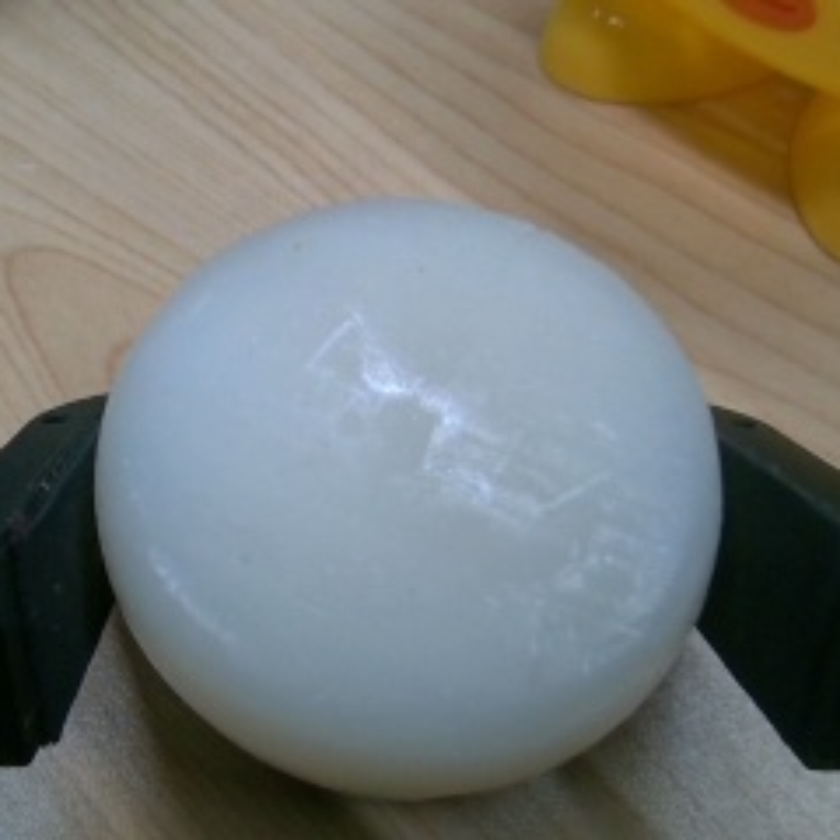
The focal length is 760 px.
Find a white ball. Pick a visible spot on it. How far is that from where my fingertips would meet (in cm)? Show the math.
Where the fingertips would meet: pixel (384, 464), depth: about 11.2 cm
White ball: pixel (411, 498), depth: about 6.7 cm
Ahead = object depth - fingertip depth = 6.7 - 11.2 = -4.5 cm
Right of the fingertips: about -0.1 cm
Down from the fingertips: about 0.0 cm
Straight-line distance = sqrt(ahead^2 + right^2 + down^2) = sqrt((-4.5)^2 + (-0.1)^2 + 0.0^2) = 4.5 cm
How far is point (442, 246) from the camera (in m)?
0.079
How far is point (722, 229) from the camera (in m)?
0.133
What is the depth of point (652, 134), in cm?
14.5
